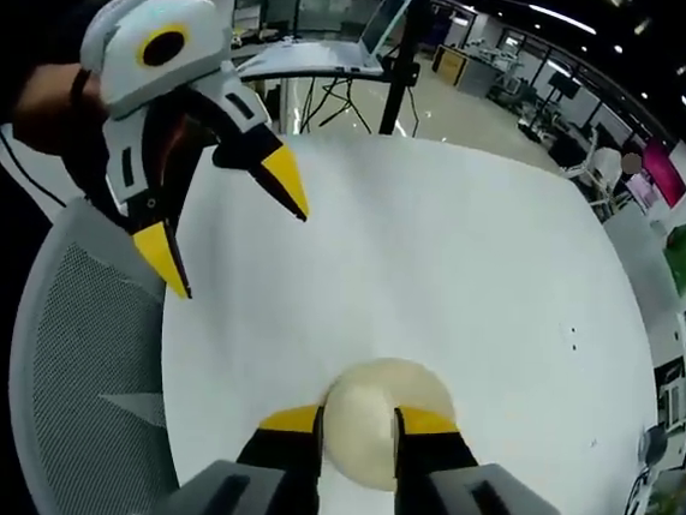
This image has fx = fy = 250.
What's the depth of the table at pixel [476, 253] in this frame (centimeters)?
around 34.9 cm

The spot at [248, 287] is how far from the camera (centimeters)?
around 27.5 cm

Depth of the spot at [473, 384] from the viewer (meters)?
around 0.241 m

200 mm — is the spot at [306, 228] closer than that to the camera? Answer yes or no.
no

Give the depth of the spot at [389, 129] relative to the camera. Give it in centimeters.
around 57.2 cm

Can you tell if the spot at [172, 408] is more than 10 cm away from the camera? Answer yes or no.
yes

